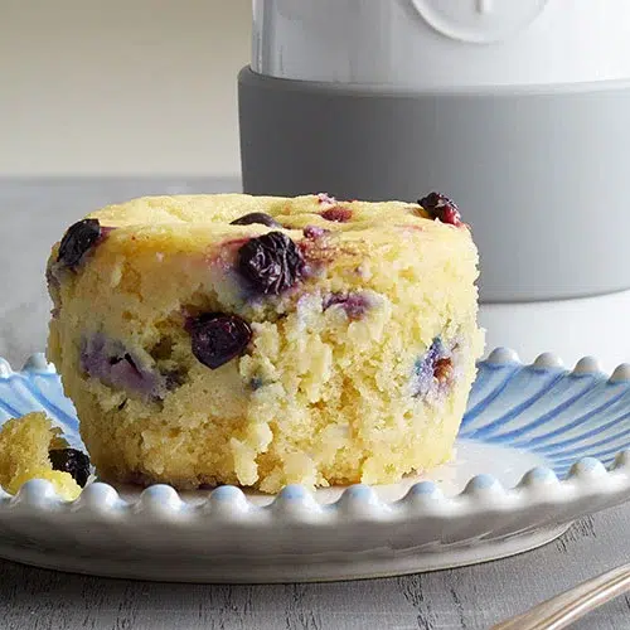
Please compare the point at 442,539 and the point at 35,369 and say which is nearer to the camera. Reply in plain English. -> The point at 442,539 is the nearer one.
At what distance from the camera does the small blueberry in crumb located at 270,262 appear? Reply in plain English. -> About 40.8 cm from the camera.
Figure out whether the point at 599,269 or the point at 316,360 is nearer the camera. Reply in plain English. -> Closer: the point at 316,360
